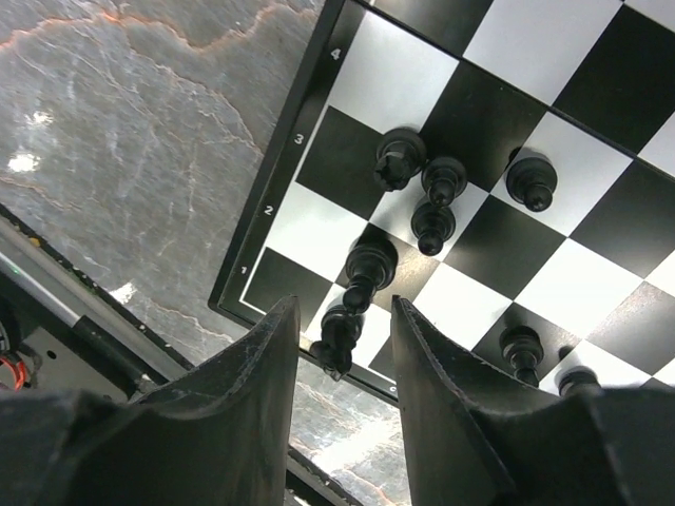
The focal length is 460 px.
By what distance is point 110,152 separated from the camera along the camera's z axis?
0.671 feet

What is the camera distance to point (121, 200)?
8.47 inches

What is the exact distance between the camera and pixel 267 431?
0.279ft

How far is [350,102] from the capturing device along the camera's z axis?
0.504ft

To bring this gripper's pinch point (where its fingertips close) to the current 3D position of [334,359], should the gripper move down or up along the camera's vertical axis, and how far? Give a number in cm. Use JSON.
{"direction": "down", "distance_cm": 2.3}

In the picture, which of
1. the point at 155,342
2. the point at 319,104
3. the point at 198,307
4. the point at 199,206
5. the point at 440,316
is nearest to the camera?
the point at 319,104

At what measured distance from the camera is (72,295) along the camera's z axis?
0.26 meters

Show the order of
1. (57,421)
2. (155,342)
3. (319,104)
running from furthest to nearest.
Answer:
(155,342), (319,104), (57,421)

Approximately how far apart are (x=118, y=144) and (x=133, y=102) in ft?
0.07

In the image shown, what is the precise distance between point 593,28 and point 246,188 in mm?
137

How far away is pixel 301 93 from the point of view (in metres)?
0.16

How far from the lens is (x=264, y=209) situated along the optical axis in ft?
0.59

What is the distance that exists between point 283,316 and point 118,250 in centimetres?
14.4

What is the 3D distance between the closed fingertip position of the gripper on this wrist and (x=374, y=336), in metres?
0.05

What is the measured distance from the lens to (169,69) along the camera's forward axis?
181 mm

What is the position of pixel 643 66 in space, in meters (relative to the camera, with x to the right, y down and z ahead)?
(0.089, -0.054, 0.129)

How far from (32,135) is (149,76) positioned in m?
0.07

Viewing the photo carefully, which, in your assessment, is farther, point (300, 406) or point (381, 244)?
point (300, 406)

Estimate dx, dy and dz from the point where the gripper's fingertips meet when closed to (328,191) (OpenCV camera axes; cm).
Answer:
(-0.5, -4.1, 2.1)

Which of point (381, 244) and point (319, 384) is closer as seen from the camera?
point (381, 244)

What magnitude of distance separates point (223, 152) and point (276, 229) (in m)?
0.04

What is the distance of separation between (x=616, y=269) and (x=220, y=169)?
0.16 metres

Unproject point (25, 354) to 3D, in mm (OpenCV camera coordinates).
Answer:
(-183, 60, 270)

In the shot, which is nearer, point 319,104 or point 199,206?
point 319,104

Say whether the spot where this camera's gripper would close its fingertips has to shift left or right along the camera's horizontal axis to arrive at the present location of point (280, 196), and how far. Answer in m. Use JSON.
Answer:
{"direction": "left", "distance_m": 0.024}

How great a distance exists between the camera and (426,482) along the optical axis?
79 mm

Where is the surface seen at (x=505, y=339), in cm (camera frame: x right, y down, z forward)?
(6.7, 3.5, 17.9)
